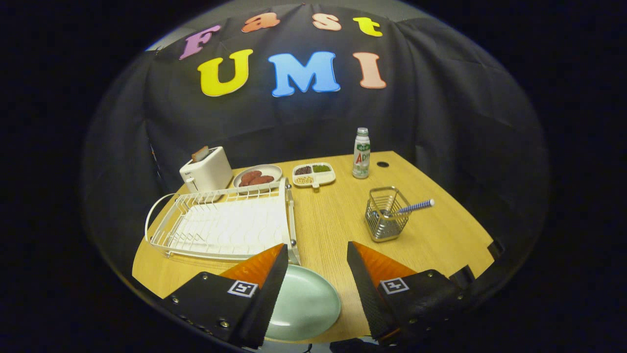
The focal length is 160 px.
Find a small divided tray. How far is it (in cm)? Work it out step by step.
Position in the image: (314, 179)
Edge pixels: (292, 175), (335, 175)
Apparent size = 335 - 292 = 43 px
True size ~ 15.5 cm
Depth = focal length * true size / apparent size = 160 * 15.5 / 43 = 57.7 cm
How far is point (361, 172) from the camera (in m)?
0.538
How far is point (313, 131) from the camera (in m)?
0.787
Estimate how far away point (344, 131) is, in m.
0.818
